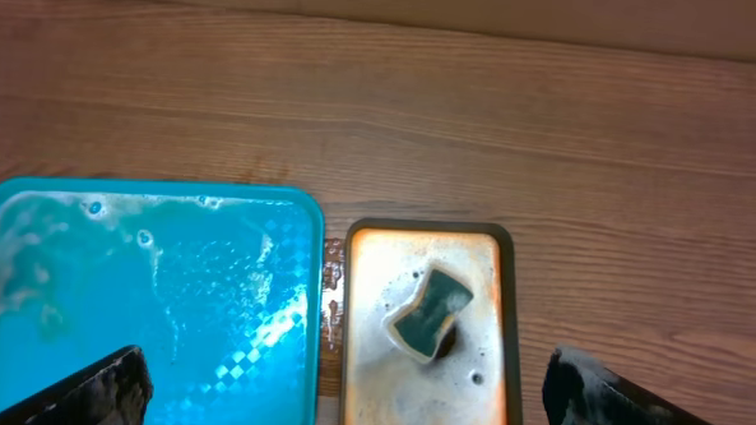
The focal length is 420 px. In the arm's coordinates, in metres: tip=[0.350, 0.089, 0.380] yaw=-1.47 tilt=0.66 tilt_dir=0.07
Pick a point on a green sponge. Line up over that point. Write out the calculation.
Green sponge: at (420, 326)
Spot straight below the gripper: (335, 326)
Offset right in the picture ~ 0.090 m
Offset up in the picture ~ 0.003 m
Picture right, in the arm's axes = (cos(yaw), sin(yaw)) = (cos(-1.47), sin(-1.47)) = (0.101, -0.995)
Picture up, in the arm's axes = (-sin(yaw), cos(yaw)) = (0.995, 0.101)
Move = offset right * picture right + offset up * picture up = 0.090 * (0.101, -0.995) + 0.003 * (0.995, 0.101) = (0.012, -0.089) m
Target = tip + move = (0.350, 0.089) + (0.012, -0.089) = (0.362, 0.000) m
Length of the move = sqrt(0.012**2 + (-0.089)**2) = 0.090 m
Lined up before the move (within 0.02 m)? 0.090 >= 0.02, so no
